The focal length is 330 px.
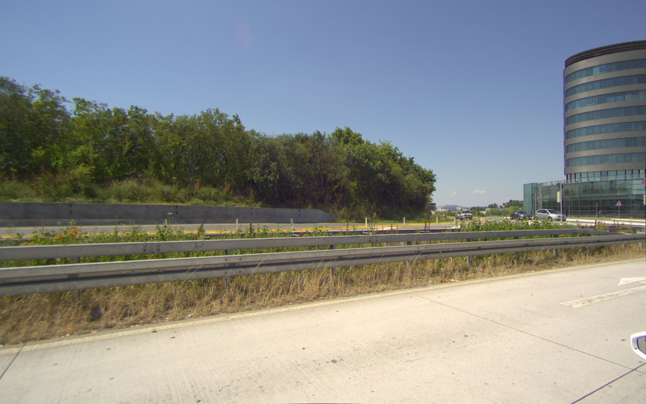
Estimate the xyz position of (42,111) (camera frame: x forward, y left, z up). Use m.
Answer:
(18.69, 15.94, 5.01)

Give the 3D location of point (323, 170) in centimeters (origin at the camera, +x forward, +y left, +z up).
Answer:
(3268, 23, 324)

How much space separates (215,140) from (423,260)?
21075mm

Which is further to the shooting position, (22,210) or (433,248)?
(22,210)

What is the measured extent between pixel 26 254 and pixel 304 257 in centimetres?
377

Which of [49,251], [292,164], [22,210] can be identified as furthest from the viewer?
[292,164]

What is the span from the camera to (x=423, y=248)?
7187 millimetres

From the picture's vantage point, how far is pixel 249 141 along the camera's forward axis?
87.5 ft

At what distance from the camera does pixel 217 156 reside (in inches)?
978

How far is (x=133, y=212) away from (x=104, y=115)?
247 inches

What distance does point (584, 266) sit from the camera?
8444 millimetres

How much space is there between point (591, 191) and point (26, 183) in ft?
320

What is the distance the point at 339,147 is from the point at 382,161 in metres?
9.10

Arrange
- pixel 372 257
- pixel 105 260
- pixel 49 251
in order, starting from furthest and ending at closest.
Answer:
1. pixel 372 257
2. pixel 105 260
3. pixel 49 251

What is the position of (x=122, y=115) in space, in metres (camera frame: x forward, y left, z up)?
(21.57, 13.22, 5.59)

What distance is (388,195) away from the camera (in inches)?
1726

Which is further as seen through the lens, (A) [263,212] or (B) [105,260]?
(A) [263,212]

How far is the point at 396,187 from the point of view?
4474 centimetres

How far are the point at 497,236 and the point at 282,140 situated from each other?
22.5 m

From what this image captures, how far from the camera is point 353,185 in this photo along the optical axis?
35352mm

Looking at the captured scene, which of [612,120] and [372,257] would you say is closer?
[372,257]

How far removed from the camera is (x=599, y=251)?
10.9m

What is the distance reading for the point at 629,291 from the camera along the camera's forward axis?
608 centimetres
